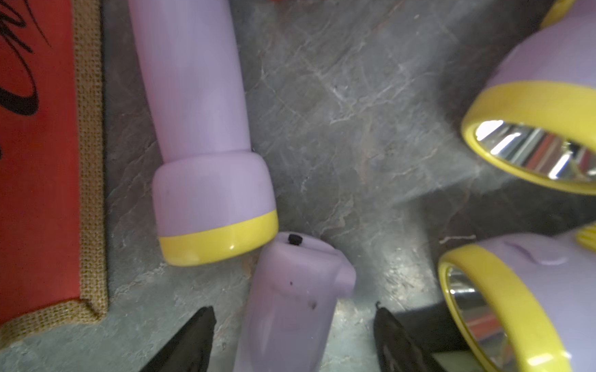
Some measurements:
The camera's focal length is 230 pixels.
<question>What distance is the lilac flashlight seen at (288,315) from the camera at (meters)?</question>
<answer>~0.085 m</answer>
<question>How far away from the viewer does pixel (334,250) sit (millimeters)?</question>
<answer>~107 mm</answer>
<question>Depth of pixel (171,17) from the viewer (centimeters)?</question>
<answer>~7.6 cm</answer>
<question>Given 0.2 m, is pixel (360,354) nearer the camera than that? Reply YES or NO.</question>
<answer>YES</answer>
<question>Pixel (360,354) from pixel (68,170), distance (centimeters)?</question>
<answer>~17.4 cm</answer>
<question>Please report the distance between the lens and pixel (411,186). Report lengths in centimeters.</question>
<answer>~10.6 cm</answer>
